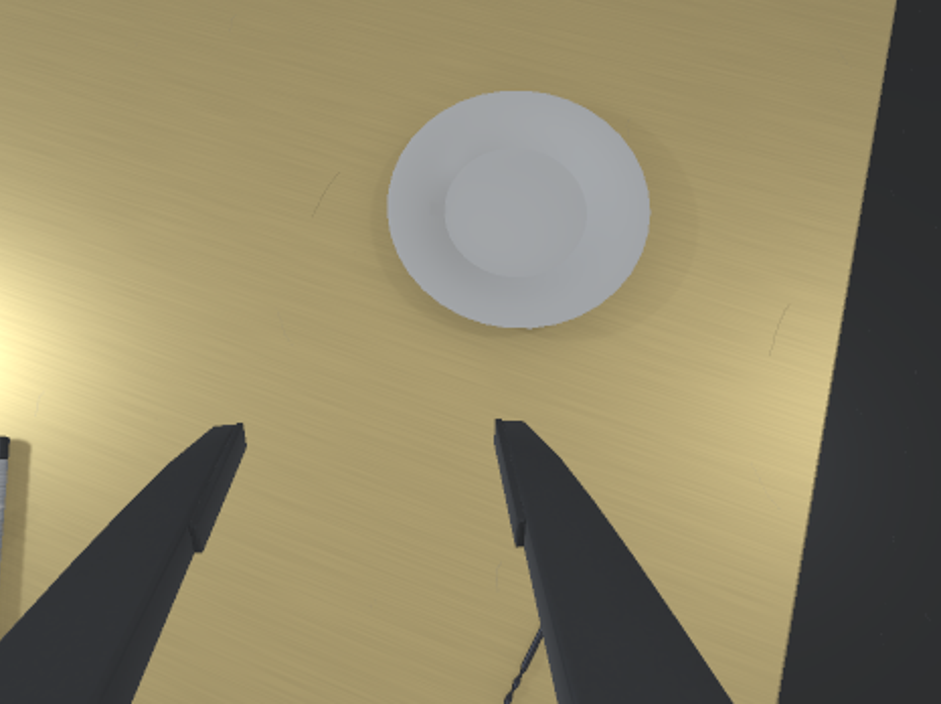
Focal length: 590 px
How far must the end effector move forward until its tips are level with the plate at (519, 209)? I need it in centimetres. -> about 23.9 cm
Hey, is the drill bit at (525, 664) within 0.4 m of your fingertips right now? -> yes
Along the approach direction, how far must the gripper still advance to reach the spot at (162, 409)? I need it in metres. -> about 0.179 m
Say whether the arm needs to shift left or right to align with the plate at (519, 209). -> right
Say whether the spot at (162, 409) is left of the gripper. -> yes
